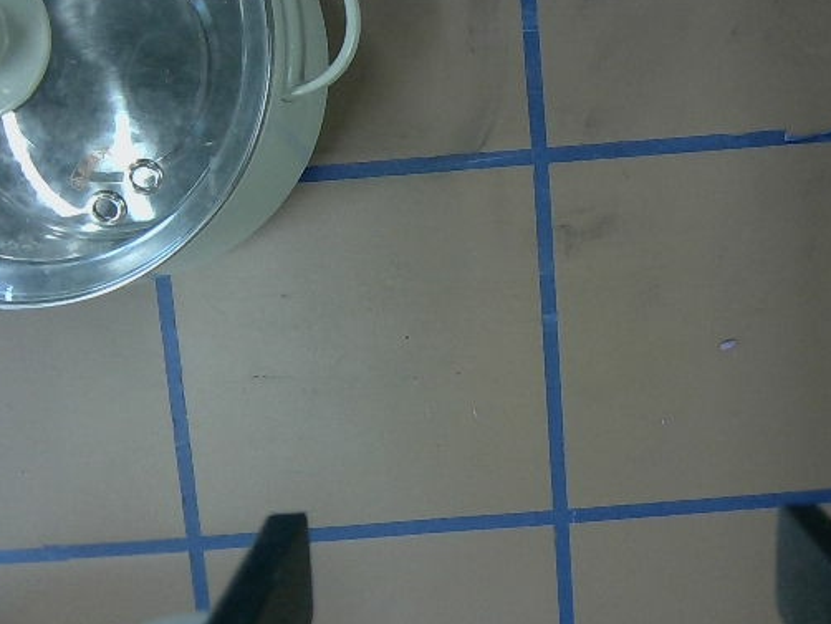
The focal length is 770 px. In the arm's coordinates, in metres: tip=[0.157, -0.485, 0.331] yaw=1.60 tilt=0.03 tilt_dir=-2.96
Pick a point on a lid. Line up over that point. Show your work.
Lid: pixel (98, 75)
Going straight down, the gripper lands at: (503, 299)
Error right in the image ≈ -0.192 m
Error up in the image ≈ 0.128 m
Image right, in the arm's axes = (cos(yaw), sin(yaw)) = (cos(1.60), sin(1.60)) = (-0.029, 1.000)
Image up, in the arm's axes = (-sin(yaw), cos(yaw)) = (-1.000, -0.029)
Move = error right × image right + error up × image up = -0.192 × (-0.029, 1.000) + 0.128 × (-1.000, -0.029) = (-0.122, -0.196) m
Goal = tip + move = (0.157, -0.485) + (-0.122, -0.196) = (0.035, -0.681) m
Distance to move = √((-0.122)² + (-0.196)²) = 0.231 m
Lined up already (within 0.02 m)? 0.231 ≥ 0.02, so no
